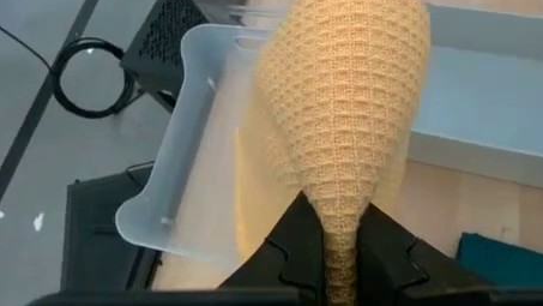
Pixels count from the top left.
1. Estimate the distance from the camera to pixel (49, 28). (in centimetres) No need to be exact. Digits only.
172
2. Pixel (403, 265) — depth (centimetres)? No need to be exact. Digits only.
6
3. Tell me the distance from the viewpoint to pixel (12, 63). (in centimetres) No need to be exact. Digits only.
170
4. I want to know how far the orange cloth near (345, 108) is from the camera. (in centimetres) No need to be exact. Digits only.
8
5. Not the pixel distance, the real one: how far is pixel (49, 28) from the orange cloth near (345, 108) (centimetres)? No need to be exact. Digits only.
199
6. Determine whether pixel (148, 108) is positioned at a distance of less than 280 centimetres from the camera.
Yes
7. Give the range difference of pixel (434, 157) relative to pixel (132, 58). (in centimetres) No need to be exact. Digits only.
-48
